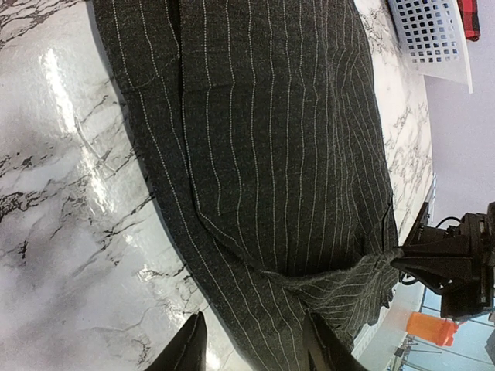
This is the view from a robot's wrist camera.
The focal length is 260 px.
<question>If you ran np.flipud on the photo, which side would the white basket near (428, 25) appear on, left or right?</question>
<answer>Right</answer>
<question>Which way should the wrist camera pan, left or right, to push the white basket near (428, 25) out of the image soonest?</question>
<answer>Left</answer>
